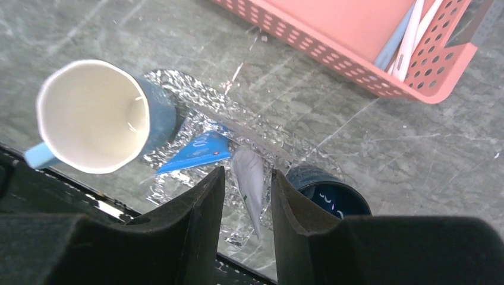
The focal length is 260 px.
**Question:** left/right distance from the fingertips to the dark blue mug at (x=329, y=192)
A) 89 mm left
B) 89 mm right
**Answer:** B

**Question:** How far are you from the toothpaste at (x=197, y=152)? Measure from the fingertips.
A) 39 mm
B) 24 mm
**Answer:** A

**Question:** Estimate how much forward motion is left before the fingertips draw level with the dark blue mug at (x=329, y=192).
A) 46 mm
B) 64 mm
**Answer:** B

